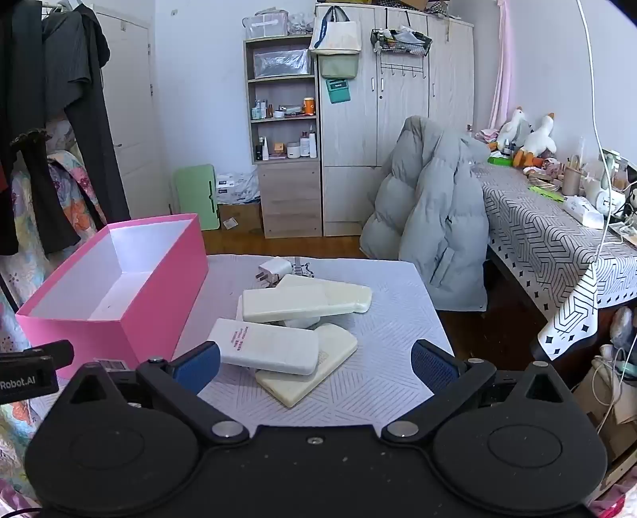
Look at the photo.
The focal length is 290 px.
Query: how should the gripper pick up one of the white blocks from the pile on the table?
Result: gently by its sides, taking the top one first
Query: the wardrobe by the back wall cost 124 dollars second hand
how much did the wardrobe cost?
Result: the wardrobe cost 124 dollars.
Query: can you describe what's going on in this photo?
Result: it's a lived-in room seen from behind a black two-fingered gripper, with a small table in front holding an open box, some white power bank-like blocks and a plug. behind it there's a chair with a jacket over it, a tall wardrobe with shelves, and a cluttered desk on the right. clothes hang on the left side.
Query: Would you say the white plug adapter seen at x=273, y=269 sits under 40 inches away from the camera? True or false?
Result: true
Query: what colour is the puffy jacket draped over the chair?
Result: light grey
